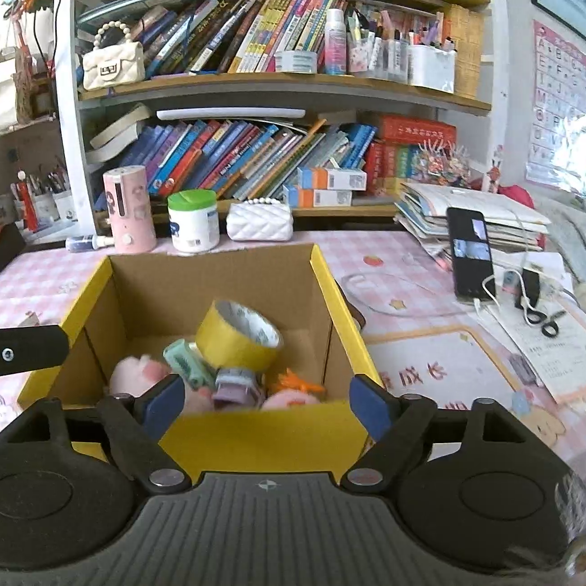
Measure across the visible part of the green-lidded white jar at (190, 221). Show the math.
Actual span ≈ 9.2 cm
Endpoints: (169, 223), (218, 219)
Span in the image = sqrt((218 - 169)^2 + (223 - 219)^2) = 49 px
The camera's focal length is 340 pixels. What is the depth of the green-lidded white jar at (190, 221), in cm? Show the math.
Distance = focal length * actual span / span in the image = 340 * 9.2 / 49 = 63.8 cm
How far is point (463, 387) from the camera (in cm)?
33.4
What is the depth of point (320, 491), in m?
0.053
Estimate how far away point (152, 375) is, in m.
0.247
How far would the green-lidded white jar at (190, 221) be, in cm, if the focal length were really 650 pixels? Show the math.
Distance = focal length * actual span / span in the image = 650 * 9.2 / 49 = 122.0 cm
